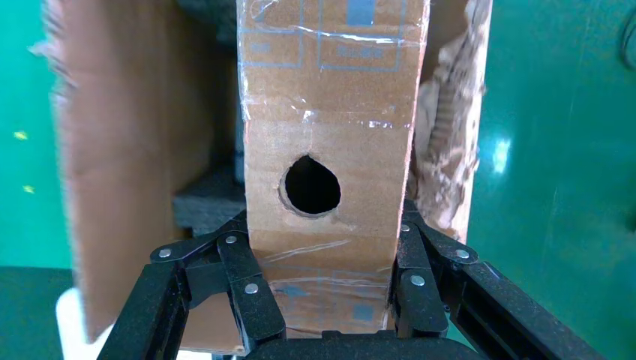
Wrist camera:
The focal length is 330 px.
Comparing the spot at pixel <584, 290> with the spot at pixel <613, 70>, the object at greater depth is the spot at pixel <584, 290>.
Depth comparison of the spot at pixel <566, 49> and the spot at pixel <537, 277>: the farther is the spot at pixel <537, 277>.
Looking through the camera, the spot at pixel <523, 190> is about 0.447m away.
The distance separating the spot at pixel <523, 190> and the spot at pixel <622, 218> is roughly 0.150m.
